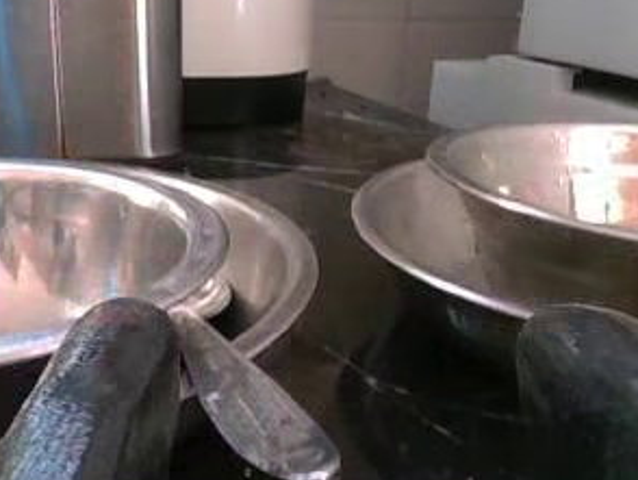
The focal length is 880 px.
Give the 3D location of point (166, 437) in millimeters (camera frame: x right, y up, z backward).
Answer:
(-15, -19, -83)

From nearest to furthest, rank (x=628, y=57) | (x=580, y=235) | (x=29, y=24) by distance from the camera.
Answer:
(x=580, y=235) < (x=29, y=24) < (x=628, y=57)

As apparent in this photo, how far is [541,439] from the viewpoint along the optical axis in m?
0.092

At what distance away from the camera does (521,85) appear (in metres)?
0.572

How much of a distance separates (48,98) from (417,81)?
0.416m

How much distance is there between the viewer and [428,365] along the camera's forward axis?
9.04 inches

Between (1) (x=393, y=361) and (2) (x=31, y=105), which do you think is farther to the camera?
(2) (x=31, y=105)

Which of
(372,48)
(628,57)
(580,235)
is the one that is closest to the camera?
(580,235)

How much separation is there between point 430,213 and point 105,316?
0.604 feet

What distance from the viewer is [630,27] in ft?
1.645

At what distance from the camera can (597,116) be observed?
20.35 inches

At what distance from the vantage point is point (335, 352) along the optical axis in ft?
0.764

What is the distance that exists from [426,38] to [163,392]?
67.2 cm

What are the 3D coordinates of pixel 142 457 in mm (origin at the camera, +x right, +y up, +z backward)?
(-15, -18, -72)

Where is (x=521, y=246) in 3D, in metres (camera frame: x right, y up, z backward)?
(0.051, -0.002, -0.225)

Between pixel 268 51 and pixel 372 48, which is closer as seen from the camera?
pixel 268 51

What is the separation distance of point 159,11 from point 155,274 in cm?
20.9

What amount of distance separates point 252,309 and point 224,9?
1.092 ft

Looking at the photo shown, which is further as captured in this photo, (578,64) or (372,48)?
(372,48)

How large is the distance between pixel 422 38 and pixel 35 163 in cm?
53.8

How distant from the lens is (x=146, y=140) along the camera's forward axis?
39.4cm

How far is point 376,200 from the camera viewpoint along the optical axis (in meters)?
0.257

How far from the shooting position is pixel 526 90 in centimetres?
56.7
